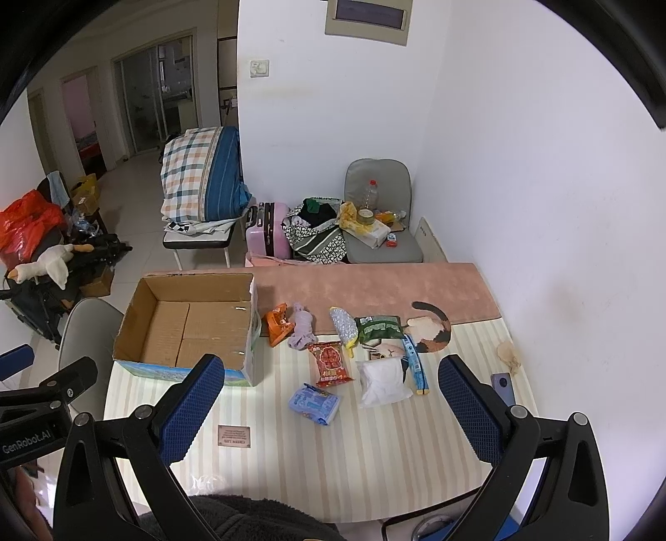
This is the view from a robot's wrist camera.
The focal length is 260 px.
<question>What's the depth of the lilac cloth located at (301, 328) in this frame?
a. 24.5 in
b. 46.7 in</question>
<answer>a.</answer>
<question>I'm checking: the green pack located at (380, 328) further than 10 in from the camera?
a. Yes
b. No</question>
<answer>a.</answer>
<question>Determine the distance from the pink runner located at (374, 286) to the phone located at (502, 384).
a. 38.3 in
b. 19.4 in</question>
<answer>b.</answer>
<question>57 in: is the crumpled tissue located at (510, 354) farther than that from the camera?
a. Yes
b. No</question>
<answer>b.</answer>
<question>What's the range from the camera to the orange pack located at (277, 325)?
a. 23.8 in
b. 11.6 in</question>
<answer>a.</answer>
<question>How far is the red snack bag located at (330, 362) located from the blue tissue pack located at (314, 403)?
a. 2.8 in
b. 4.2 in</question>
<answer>b.</answer>
